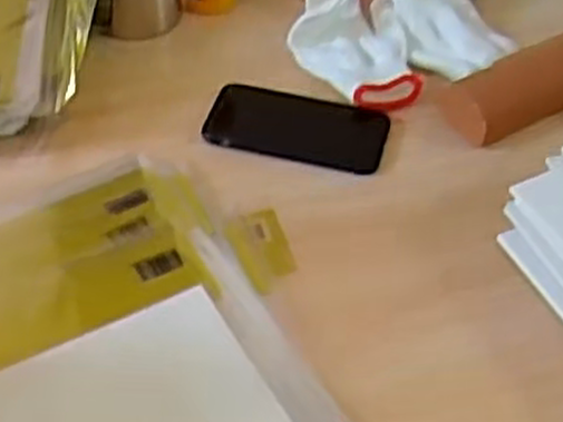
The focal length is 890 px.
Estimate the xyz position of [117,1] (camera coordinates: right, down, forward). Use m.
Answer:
(-0.148, -0.190, 0.816)

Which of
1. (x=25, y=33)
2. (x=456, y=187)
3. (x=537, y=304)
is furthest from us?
(x=25, y=33)

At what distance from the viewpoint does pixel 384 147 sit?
73.7 cm

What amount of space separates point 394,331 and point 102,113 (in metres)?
0.32

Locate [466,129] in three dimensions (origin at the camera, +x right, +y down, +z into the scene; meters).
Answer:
(0.152, -0.067, 0.729)

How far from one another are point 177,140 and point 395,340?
0.25 metres

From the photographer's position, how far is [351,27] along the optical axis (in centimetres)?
84.7

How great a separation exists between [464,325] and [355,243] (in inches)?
4.04

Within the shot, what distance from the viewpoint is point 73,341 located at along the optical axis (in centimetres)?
58.1

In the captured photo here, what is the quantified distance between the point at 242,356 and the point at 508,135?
30.8 centimetres

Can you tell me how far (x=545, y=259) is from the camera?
633mm

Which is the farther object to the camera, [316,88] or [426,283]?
[316,88]

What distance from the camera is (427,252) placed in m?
0.66

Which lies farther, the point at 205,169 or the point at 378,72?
the point at 378,72

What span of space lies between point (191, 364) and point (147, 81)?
0.32m

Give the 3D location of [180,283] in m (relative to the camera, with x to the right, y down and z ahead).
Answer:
(-0.073, 0.052, 0.637)

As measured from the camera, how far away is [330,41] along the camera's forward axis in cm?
82.8

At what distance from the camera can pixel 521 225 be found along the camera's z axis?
0.65 metres

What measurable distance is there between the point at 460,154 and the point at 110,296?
0.30 meters

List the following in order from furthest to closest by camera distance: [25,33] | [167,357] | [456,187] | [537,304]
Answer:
[25,33], [456,187], [537,304], [167,357]

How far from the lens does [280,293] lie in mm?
632

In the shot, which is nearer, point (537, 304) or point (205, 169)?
point (537, 304)

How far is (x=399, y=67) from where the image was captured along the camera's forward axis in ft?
2.58
